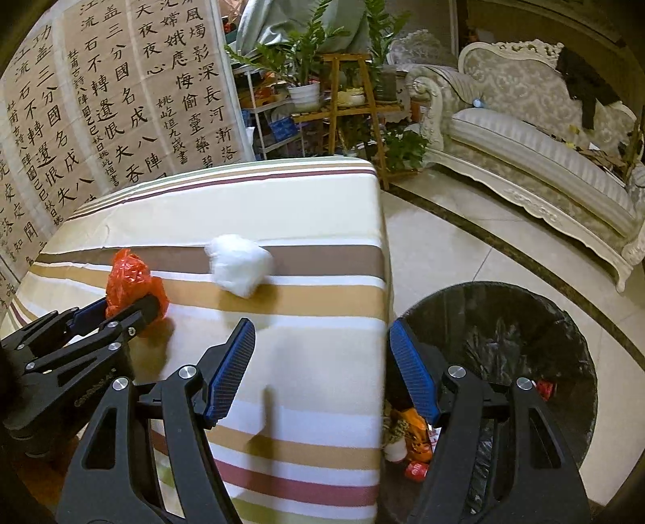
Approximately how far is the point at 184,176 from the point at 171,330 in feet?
0.948

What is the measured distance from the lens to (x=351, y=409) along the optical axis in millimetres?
109

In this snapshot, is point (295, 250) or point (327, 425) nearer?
point (327, 425)

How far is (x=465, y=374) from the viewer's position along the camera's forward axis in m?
0.069

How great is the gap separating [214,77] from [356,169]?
885mm

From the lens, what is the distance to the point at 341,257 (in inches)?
7.16

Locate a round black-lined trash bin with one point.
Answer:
(564, 323)

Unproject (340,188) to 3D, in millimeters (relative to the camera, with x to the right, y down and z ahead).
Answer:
(18, -75, 250)

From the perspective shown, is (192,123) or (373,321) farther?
(192,123)

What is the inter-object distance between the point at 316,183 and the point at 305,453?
24.5 cm

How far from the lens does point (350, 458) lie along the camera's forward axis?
0.298ft

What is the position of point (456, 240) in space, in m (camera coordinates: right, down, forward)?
(0.619, -0.095, 1.039)

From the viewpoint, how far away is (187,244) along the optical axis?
217 mm

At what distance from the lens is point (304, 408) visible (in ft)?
0.368

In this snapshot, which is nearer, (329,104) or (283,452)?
(283,452)

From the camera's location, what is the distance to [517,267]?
881 millimetres

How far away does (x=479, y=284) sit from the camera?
0.767 ft

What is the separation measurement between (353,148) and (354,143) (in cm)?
4.4
